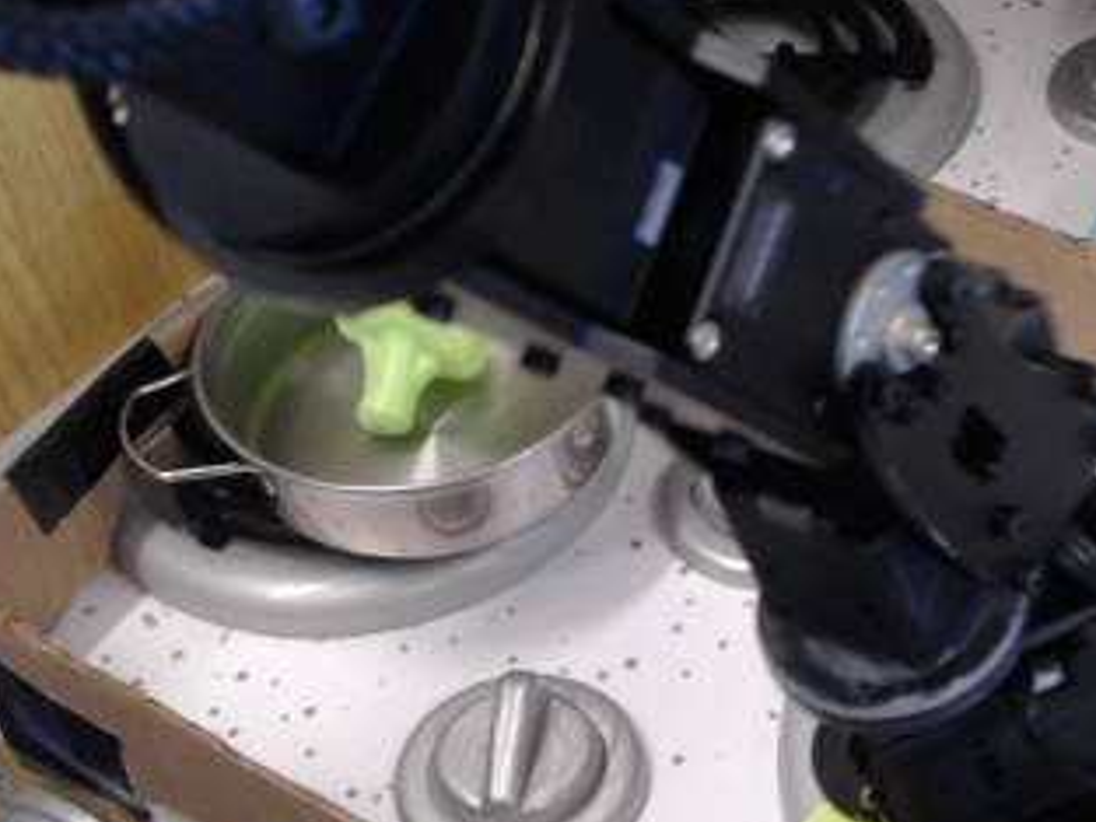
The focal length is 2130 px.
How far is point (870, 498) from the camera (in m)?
0.27
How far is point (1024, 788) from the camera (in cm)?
31.7
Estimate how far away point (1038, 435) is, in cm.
27.2
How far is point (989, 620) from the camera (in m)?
0.29
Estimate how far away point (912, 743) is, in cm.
30.1
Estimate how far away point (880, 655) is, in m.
0.29
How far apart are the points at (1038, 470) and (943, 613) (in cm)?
2.3
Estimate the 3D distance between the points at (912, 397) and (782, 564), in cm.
4.8
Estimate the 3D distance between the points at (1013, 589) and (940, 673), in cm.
1.7
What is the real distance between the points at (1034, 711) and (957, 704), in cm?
2.0
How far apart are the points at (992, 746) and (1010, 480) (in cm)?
5.3
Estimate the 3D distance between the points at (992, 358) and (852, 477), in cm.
2.6
